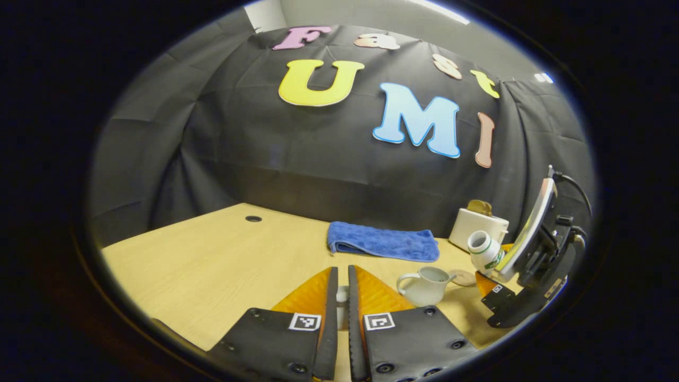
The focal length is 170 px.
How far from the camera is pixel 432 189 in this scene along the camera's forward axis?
0.66m

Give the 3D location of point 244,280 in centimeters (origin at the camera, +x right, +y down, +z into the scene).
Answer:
(-17.5, 17.2, 23.0)

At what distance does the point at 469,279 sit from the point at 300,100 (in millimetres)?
887

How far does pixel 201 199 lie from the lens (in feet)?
1.95

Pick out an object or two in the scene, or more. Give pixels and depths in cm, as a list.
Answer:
- wooden counter [212, 260]: 24.7 cm

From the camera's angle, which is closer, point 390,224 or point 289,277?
point 289,277

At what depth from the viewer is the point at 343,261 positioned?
397 mm

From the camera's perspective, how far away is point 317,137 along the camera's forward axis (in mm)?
632

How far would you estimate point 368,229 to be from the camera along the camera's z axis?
58.5 cm

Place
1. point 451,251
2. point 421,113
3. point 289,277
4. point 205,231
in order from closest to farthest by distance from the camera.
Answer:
point 289,277 → point 205,231 → point 451,251 → point 421,113

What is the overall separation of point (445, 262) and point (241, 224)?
0.67 m

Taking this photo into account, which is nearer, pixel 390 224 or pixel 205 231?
pixel 205 231

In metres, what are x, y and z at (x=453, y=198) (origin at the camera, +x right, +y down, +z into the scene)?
(0.501, 0.018, 0.659)

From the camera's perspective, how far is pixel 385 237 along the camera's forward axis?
53.4 cm

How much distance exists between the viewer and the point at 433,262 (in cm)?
43.9

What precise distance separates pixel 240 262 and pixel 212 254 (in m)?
0.07

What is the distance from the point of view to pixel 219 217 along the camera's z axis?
47.4cm

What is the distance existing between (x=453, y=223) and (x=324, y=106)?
823mm
